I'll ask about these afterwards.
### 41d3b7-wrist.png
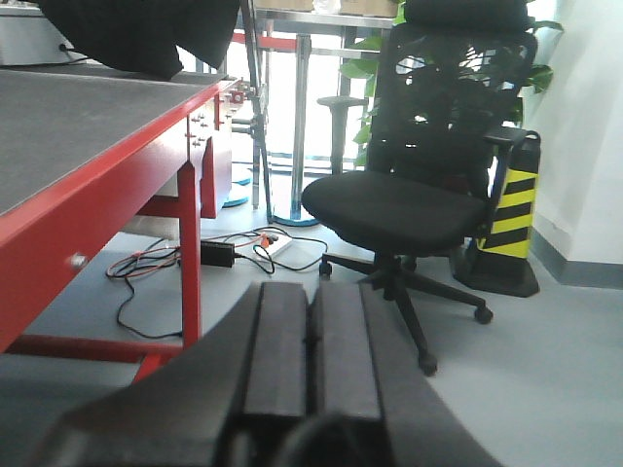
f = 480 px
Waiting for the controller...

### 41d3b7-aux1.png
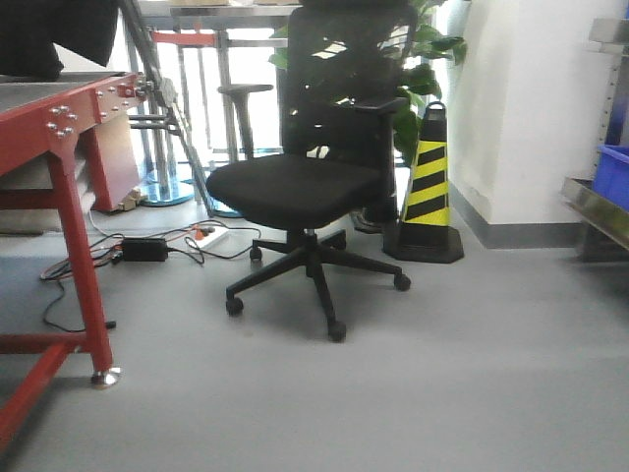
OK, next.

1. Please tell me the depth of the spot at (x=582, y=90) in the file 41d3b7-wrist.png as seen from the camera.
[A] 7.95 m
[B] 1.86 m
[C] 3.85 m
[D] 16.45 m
[B] 1.86 m
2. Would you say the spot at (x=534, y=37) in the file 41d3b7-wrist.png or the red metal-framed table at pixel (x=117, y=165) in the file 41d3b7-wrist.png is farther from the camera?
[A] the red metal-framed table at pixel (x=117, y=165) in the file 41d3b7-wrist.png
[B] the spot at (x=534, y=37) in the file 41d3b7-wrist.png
[B] the spot at (x=534, y=37) in the file 41d3b7-wrist.png
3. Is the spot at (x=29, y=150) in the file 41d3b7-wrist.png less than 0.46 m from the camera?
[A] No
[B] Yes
[A] No
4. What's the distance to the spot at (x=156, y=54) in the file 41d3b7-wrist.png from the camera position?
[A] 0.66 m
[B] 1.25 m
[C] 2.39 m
[B] 1.25 m
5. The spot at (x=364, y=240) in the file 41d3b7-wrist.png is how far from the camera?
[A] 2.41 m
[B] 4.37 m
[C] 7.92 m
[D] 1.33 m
[D] 1.33 m
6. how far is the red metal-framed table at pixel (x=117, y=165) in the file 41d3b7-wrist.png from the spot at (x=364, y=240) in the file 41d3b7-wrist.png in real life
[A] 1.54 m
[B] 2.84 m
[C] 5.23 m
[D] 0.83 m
[D] 0.83 m
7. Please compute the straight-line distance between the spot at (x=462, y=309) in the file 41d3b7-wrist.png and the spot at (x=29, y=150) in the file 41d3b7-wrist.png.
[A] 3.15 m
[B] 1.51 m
[B] 1.51 m
